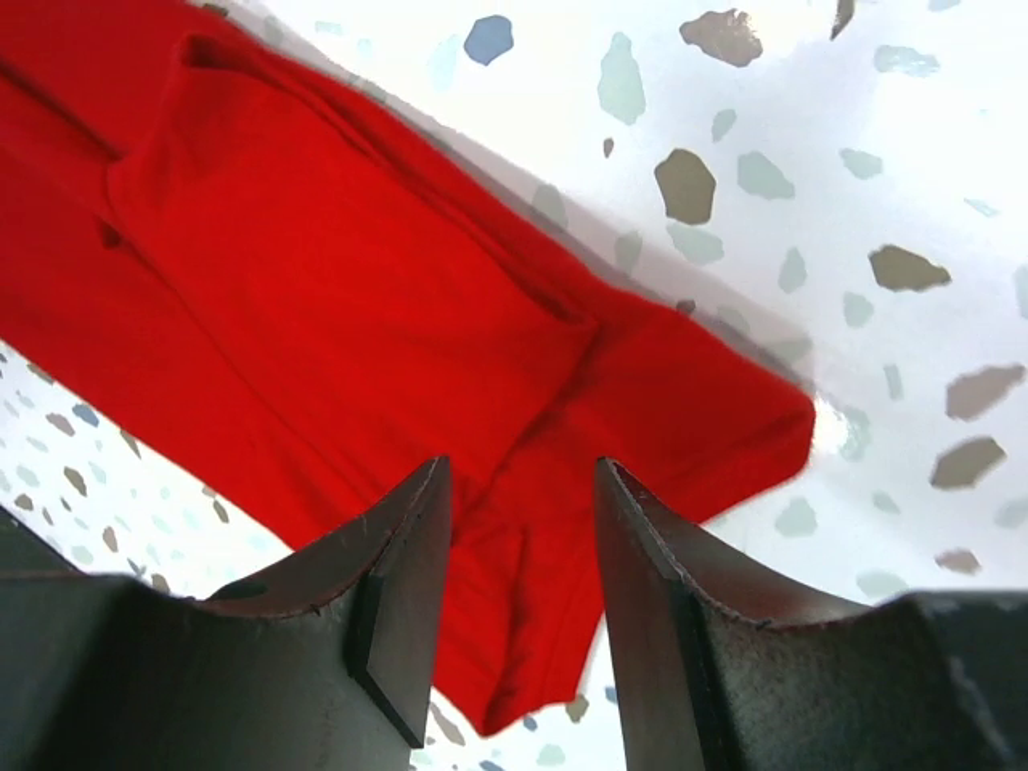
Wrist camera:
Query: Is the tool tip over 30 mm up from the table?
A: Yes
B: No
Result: A: Yes
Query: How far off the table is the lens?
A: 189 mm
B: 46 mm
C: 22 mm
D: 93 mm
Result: A: 189 mm
